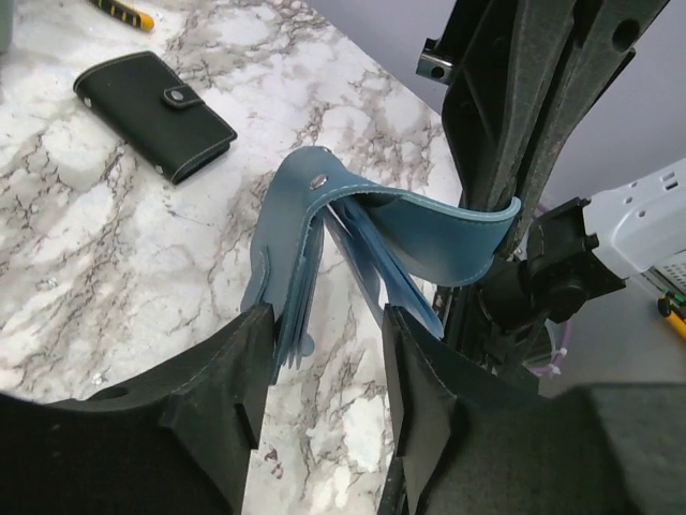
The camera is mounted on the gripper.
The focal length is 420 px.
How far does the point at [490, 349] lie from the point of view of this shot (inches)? roughly 17.2 in
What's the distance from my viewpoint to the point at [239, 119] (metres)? roughly 0.410 m
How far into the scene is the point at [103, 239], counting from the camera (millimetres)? roughly 293 mm
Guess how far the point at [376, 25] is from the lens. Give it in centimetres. roughly 58.3 cm
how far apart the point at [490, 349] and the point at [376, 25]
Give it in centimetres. roughly 46.0 cm
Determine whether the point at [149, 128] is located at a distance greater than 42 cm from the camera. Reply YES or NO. NO
